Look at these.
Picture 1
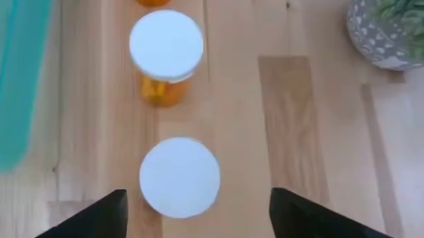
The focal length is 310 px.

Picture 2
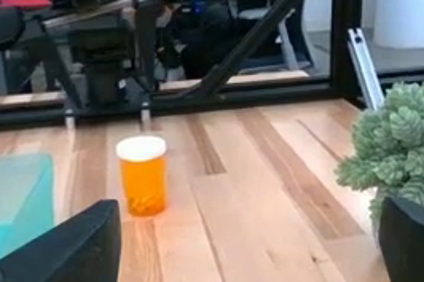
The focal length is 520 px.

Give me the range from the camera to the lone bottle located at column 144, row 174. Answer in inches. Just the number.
18.7

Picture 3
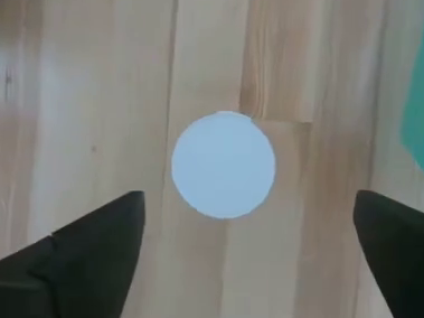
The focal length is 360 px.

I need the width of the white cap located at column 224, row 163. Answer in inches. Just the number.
1.8

